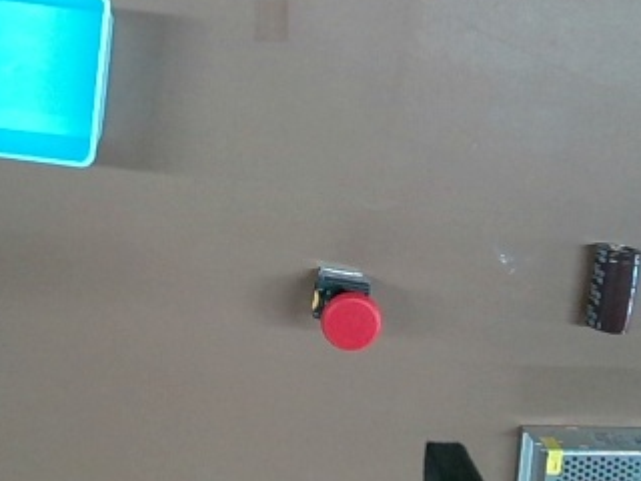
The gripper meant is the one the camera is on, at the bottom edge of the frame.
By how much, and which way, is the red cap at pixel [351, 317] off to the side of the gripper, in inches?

right: 3.0

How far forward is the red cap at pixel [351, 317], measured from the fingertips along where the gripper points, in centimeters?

33.1

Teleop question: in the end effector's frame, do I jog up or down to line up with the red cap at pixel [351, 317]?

down

